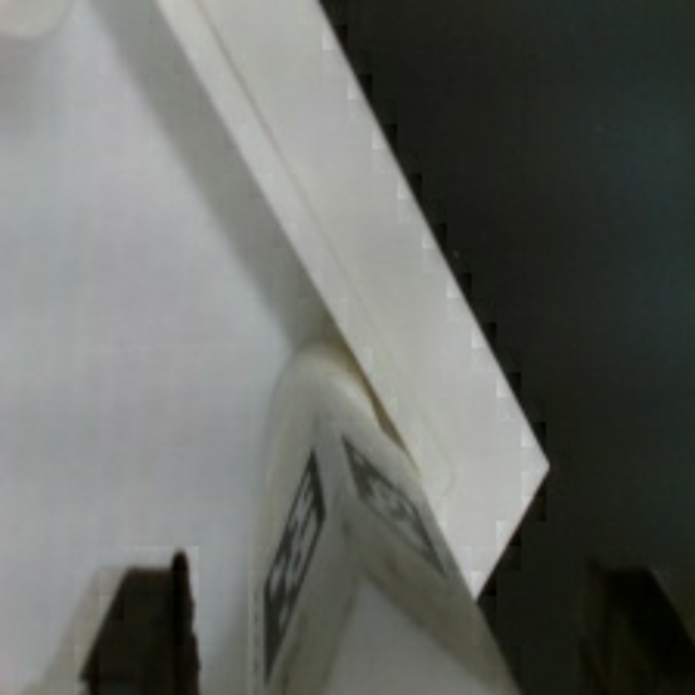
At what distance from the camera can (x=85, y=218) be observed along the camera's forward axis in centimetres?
14.3

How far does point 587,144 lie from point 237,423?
0.13 m

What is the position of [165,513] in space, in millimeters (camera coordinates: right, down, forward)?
(-60, 31, 158)

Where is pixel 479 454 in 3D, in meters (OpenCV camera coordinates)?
(0.037, 0.018, 0.143)

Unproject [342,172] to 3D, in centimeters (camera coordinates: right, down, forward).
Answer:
(-0.3, -2.5, 12.7)

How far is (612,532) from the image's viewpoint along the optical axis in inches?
7.28

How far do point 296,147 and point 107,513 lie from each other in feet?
0.30

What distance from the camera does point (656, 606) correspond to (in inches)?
3.01

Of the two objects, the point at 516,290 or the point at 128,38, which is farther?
the point at 516,290

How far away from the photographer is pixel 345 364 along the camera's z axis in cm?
14.4

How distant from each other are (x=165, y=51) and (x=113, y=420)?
2.55 inches

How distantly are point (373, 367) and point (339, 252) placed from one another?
20mm

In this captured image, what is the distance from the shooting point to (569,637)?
188 mm

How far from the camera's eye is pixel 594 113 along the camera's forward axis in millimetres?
164

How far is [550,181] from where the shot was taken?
16.5cm

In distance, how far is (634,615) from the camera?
0.08m

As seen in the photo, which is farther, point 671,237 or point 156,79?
point 671,237

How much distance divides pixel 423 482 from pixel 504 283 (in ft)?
0.17

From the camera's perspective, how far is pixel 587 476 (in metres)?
0.18

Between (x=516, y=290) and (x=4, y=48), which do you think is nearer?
(x=4, y=48)

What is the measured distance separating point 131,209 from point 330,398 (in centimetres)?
7.0
